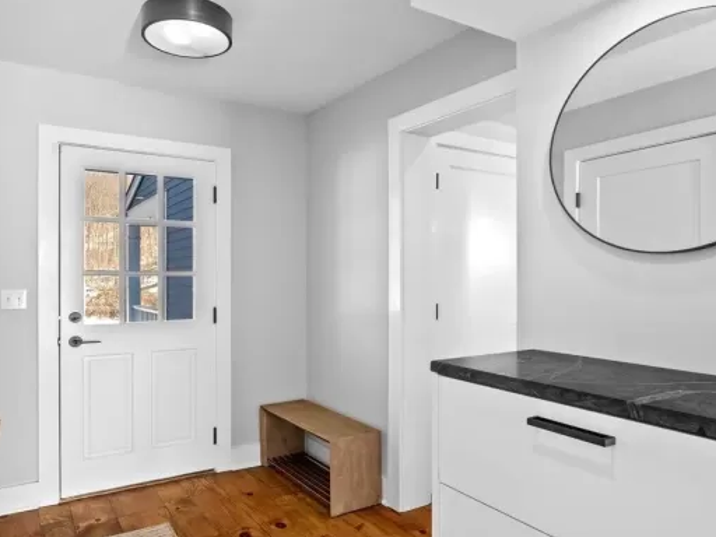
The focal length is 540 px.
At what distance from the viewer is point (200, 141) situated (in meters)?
3.44

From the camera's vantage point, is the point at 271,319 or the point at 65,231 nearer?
the point at 65,231

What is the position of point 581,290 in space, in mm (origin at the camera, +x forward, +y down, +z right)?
(1786, 71, 717)

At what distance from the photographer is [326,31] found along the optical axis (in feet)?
8.44

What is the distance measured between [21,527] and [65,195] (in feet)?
5.78

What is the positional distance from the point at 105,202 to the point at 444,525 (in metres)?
2.57

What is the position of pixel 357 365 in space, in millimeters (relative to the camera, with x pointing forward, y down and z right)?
(3293, 596, -10)

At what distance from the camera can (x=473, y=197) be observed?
129 inches

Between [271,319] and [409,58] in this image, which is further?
[271,319]

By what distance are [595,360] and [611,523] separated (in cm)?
63

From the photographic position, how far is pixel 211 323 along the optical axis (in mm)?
3445

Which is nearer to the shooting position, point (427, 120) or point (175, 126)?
point (427, 120)

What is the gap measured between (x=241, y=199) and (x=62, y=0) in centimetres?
157

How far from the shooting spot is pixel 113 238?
3.12 metres

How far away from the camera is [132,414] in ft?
10.3

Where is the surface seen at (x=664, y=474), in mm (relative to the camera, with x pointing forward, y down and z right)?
(1074, 402, 595)

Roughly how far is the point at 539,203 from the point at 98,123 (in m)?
2.51

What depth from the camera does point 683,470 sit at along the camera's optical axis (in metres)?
1.05

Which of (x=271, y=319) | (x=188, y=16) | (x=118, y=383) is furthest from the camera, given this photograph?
(x=271, y=319)

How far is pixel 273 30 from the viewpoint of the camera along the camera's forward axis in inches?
100

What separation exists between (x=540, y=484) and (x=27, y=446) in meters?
2.75

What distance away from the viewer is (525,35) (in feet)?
6.52

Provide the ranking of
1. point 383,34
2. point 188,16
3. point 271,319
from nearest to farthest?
point 188,16
point 383,34
point 271,319
